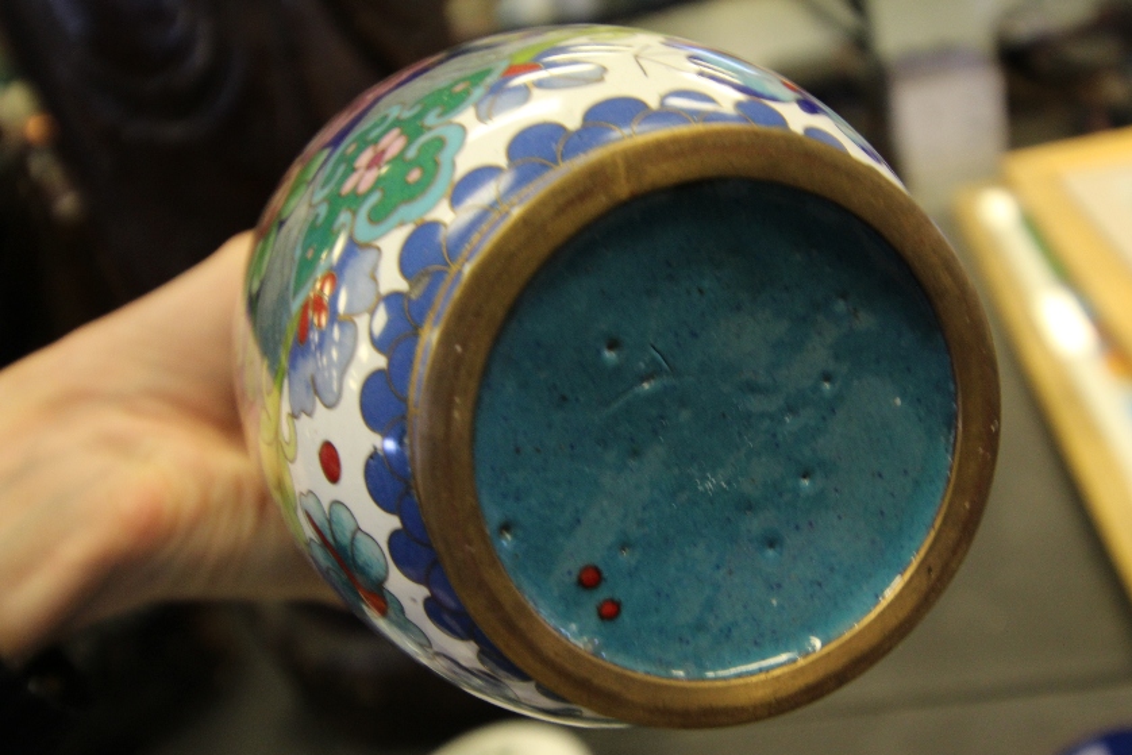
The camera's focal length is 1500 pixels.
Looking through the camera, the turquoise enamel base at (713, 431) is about 239 millimeters away.
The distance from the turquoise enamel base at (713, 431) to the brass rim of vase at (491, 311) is 41 millimeters.
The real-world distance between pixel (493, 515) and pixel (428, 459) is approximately 15 millimeters.
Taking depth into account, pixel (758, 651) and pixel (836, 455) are 35 millimeters apart.
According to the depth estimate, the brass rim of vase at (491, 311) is 222 millimeters from the camera.
